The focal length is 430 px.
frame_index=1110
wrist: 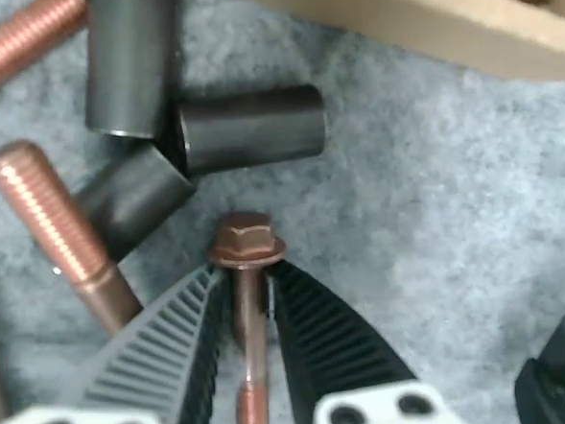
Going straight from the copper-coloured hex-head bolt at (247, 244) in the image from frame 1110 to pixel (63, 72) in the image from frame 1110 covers 5.7 cm.
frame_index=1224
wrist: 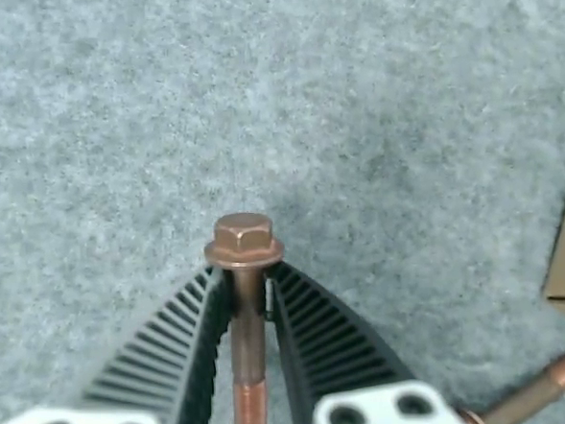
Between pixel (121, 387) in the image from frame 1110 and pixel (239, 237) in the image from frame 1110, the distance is 4.0 cm.
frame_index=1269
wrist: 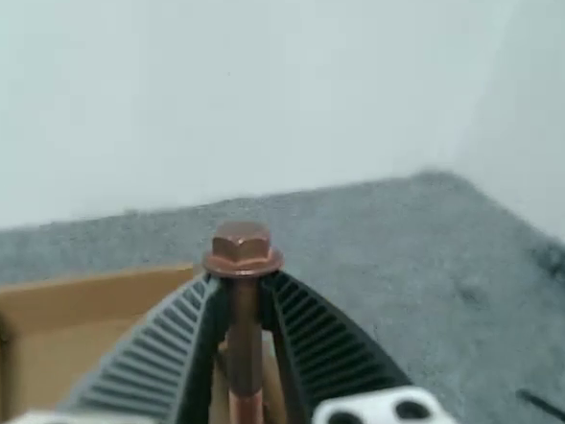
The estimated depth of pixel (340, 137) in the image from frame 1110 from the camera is 11.6 cm.
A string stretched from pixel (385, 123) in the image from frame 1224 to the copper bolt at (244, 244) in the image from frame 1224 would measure 9.7 cm.
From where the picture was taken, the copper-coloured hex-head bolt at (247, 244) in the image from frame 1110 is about 10.5 cm away.
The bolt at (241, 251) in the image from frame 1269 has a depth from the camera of 11.3 cm.
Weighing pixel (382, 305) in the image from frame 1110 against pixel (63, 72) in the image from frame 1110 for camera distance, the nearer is pixel (63, 72) in the image from frame 1110.
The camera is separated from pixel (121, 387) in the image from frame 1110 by 8.1 cm.
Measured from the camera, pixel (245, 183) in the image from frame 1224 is 16.5 cm away.
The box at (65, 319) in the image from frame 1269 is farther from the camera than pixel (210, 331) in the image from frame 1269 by 18.7 cm.
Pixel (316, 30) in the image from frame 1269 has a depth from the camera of 43.4 cm.
